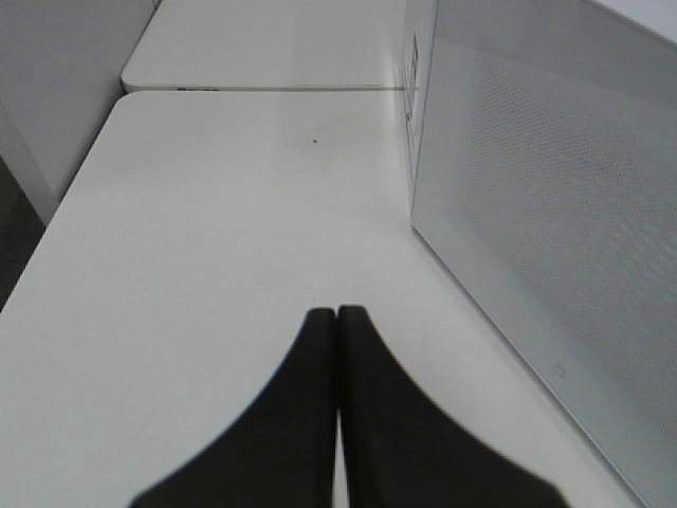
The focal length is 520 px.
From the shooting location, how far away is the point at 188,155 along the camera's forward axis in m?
0.563

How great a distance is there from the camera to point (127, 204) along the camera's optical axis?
0.512 m

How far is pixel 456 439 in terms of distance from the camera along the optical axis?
2.74 inches

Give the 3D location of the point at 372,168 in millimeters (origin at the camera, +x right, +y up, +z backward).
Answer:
(38, 64, -540)

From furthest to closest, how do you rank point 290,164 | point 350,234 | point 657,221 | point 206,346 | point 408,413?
point 290,164
point 350,234
point 206,346
point 657,221
point 408,413

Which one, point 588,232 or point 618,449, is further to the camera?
point 618,449

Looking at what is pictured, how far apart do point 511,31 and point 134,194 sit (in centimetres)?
38.9

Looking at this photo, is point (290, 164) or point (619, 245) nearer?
point (619, 245)

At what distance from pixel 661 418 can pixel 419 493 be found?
0.913 ft

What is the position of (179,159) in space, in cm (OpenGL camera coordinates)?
(-16.8, 7.6, -55.9)

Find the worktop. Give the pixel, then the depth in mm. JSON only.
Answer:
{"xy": [212, 233], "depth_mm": 482}

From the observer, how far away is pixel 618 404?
0.302 metres

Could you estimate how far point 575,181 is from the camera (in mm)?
271

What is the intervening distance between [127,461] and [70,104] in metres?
0.377

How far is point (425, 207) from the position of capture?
0.435 meters

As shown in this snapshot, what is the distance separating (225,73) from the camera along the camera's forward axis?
67.1 centimetres

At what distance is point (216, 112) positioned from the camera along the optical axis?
615 millimetres

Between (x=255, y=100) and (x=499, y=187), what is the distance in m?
0.384
